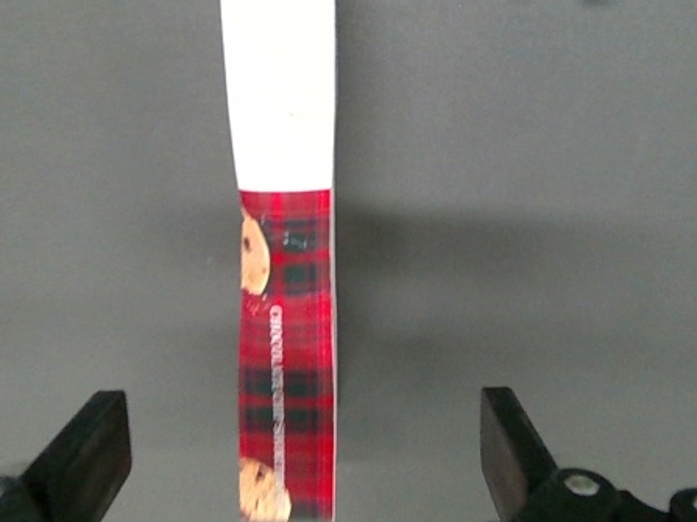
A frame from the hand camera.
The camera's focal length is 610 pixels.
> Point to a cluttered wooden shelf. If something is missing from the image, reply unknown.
unknown
